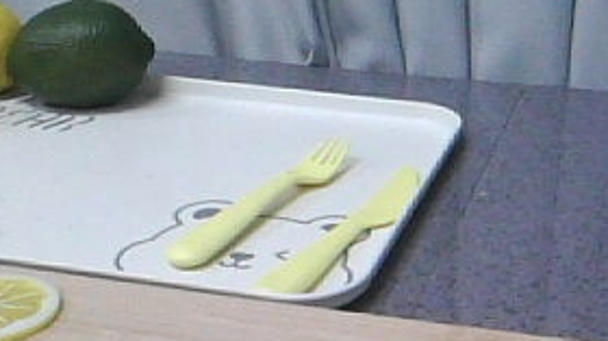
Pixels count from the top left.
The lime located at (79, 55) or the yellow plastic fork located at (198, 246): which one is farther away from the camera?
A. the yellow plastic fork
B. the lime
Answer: B
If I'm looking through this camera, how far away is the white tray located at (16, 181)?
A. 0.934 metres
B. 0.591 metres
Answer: B
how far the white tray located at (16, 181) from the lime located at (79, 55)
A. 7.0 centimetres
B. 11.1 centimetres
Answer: B
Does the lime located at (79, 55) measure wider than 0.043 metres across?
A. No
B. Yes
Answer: B
